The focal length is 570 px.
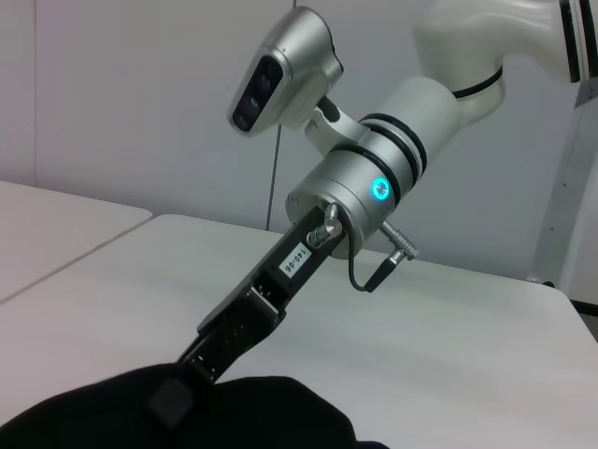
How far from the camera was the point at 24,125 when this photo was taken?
2.895 ft

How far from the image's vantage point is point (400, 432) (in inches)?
16.72

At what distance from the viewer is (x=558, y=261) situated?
6.087ft

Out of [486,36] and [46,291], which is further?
[46,291]

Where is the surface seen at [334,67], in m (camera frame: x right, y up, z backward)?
(0.028, 0.109, -0.390)

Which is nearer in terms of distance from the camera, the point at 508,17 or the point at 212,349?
the point at 212,349

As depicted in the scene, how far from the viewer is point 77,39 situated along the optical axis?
0.833 metres

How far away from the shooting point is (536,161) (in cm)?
77.1

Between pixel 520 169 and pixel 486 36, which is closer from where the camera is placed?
pixel 486 36

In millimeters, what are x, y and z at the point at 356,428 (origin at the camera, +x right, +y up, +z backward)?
(47, -148, -422)

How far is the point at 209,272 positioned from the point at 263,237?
165mm

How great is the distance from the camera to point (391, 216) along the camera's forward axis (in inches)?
32.42

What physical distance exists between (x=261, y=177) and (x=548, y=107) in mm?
401

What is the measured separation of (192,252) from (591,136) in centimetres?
146.0

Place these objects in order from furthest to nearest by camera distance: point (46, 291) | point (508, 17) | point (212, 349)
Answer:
point (46, 291) > point (508, 17) > point (212, 349)

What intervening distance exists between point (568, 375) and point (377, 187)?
0.306 metres

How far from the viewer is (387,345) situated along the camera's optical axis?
1.806ft

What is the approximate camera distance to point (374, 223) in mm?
382

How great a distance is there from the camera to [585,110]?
5.566 ft

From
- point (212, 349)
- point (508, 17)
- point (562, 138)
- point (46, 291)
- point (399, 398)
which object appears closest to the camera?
point (212, 349)

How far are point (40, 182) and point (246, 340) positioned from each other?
69.5cm

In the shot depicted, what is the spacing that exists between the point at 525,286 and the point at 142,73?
0.609 meters

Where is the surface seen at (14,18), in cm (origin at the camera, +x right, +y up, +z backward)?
(-40.5, 30.6, -83.6)
